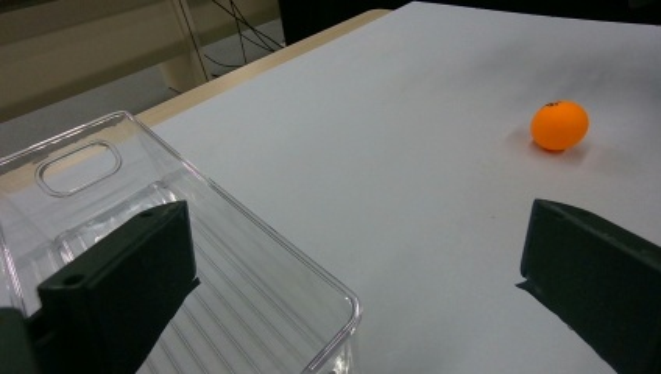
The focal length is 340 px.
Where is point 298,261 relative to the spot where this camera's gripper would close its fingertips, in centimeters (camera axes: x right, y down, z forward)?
(-2.6, 3.0, 5.8)

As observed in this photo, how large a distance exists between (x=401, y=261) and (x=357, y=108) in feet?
0.695

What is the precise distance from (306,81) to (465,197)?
27.3 centimetres

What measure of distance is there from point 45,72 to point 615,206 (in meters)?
1.207

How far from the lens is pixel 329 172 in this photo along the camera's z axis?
30.4 cm

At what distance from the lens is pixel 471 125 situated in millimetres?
344

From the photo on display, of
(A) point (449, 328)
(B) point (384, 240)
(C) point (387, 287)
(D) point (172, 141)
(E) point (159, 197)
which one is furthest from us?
(D) point (172, 141)

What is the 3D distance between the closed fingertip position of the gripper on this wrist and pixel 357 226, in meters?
0.142

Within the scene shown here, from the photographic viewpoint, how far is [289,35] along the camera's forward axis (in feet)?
4.275

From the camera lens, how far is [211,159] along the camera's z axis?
33.2 cm

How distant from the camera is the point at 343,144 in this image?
0.335 m

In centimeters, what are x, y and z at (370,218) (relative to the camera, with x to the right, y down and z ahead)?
(3.0, 2.4, 25.9)

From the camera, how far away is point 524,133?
12.86 inches

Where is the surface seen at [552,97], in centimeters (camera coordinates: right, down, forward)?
(24.7, -10.0, 37.4)

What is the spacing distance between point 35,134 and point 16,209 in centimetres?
176.2

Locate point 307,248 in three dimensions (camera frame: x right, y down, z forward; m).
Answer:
(-0.016, 0.044, 0.242)

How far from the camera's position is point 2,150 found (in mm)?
1571

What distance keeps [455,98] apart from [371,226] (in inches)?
8.58

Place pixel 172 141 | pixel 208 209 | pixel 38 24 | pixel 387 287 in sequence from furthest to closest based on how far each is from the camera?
pixel 38 24, pixel 172 141, pixel 208 209, pixel 387 287

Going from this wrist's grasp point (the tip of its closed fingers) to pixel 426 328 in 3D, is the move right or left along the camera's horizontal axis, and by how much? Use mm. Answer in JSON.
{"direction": "right", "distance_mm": 45}

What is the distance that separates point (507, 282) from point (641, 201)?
5.44 inches

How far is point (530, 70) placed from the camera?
1.400 ft

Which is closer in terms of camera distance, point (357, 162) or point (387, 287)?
point (387, 287)

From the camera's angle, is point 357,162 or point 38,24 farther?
point 38,24

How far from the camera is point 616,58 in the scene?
432 mm

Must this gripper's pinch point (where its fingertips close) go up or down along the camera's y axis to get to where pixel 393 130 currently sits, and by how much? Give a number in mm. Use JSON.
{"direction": "up", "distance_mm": 66}

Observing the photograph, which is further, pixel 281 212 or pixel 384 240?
pixel 281 212
